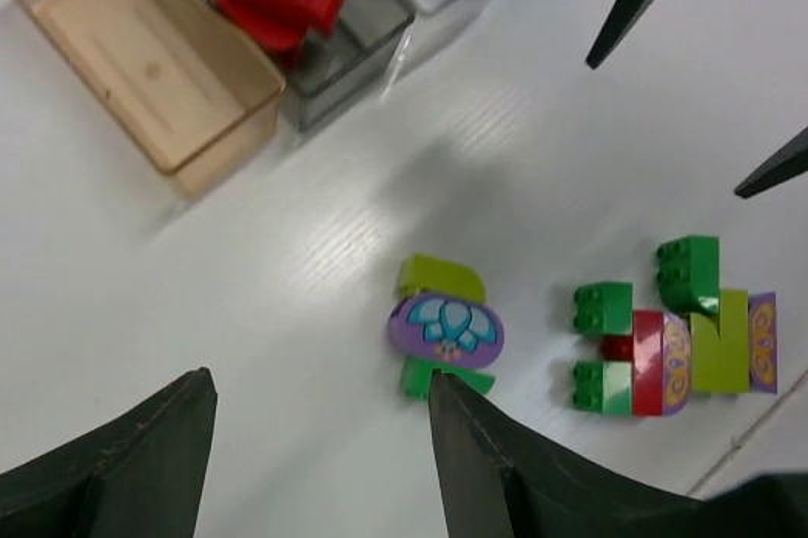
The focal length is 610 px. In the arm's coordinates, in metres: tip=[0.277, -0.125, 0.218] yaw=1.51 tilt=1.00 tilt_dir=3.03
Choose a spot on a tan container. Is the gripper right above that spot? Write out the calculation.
Tan container: at (184, 82)
Spot straight below the gripper: (302, 383)
Offset right in the picture ≈ -0.073 m
Offset up in the picture ≈ 0.184 m
Picture right, in the arm's axes = (cos(yaw), sin(yaw)) = (cos(1.51), sin(1.51)) = (0.061, 0.998)
Picture up, in the arm's axes = (-sin(yaw), cos(yaw)) = (-0.998, 0.061)
Move = offset right · picture right + offset up · picture up = -0.073 · (0.061, 0.998) + 0.184 · (-0.998, 0.061) = (-0.188, -0.062) m
Target = tip + move = (0.277, -0.125) + (-0.188, -0.062) = (0.089, -0.187) m
Distance to move = √((-0.188)² + (-0.062)²) = 0.198 m
Lined up (within 0.02 m)? 0.198 ≥ 0.02, so no
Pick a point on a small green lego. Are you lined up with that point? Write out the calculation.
Small green lego: at (603, 392)
Spot straight below the gripper: (302, 383)
Offset right in the picture ≈ 0.176 m
Offset up in the picture ≈ -0.005 m
Picture right, in the arm's axes = (cos(yaw), sin(yaw)) = (cos(1.51), sin(1.51)) = (0.061, 0.998)
Picture up, in the arm's axes = (-sin(yaw), cos(yaw)) = (-0.998, 0.061)
Move = offset right · picture right + offset up · picture up = 0.176 · (0.061, 0.998) + (-0.005) · (-0.998, 0.061) = (0.016, 0.175) m
Target = tip + move = (0.277, -0.125) + (0.016, 0.175) = (0.293, 0.050) m
Distance to move = √(0.016² + 0.175²) = 0.176 m
Lined up (within 0.02 m)? 0.176 ≥ 0.02, so no
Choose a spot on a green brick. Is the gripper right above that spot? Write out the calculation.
Green brick: at (688, 276)
Spot straight below the gripper: (302, 383)
Offset right in the picture ≈ 0.235 m
Offset up in the picture ≈ 0.064 m
Picture right, in the arm's axes = (cos(yaw), sin(yaw)) = (cos(1.51), sin(1.51)) = (0.061, 0.998)
Picture up, in the arm's axes = (-sin(yaw), cos(yaw)) = (-0.998, 0.061)
Move = offset right · picture right + offset up · picture up = 0.235 · (0.061, 0.998) + 0.064 · (-0.998, 0.061) = (-0.050, 0.238) m
Target = tip + move = (0.277, -0.125) + (-0.050, 0.238) = (0.227, 0.113) m
Distance to move = √((-0.050)² + 0.238²) = 0.243 m
Lined up (within 0.02 m)? 0.243 ≥ 0.02, so no
